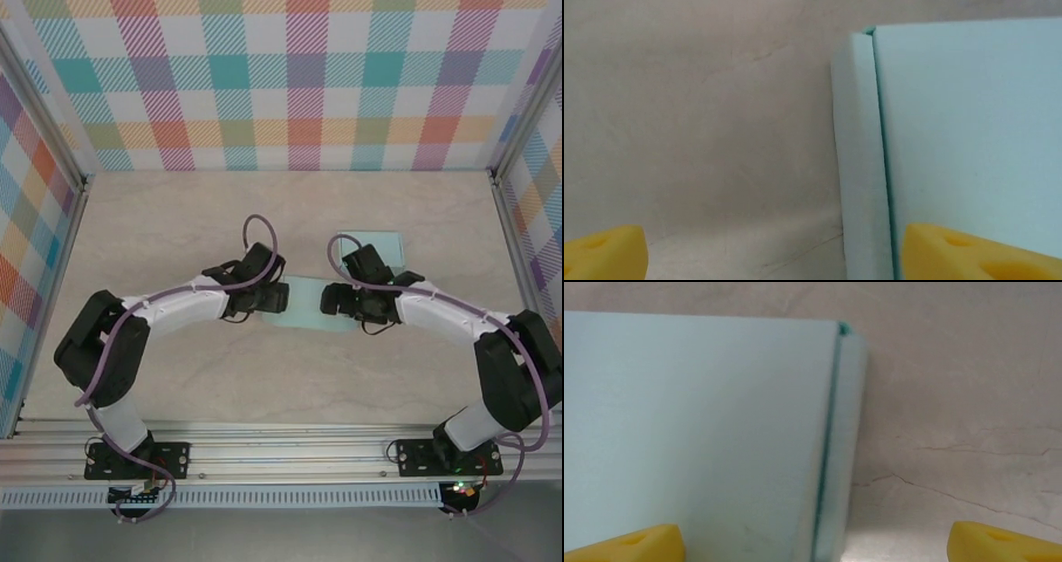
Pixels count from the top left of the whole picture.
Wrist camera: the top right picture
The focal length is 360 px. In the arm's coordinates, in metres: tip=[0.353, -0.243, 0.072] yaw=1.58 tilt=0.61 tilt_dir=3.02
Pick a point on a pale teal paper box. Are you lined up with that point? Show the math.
Pale teal paper box: at (974, 126)
Spot straight below the gripper: (760, 215)
Offset right in the picture ≈ 0.063 m
Offset up in the picture ≈ 0.031 m
Picture right, in the arm's axes = (cos(yaw), sin(yaw)) = (cos(1.58), sin(1.58)) = (-0.009, 1.000)
Picture up, in the arm's axes = (-sin(yaw), cos(yaw)) = (-1.000, -0.009)
Move = offset right · picture right + offset up · picture up = 0.063 · (-0.009, 1.000) + 0.031 · (-1.000, -0.009) = (-0.032, 0.063) m
Goal = tip + move = (0.353, -0.243) + (-0.032, 0.063) = (0.321, -0.180) m
Length of the move = √((-0.032)² + 0.063²) = 0.071 m
Lined up (within 0.02 m)? 0.071 ≥ 0.02, so no
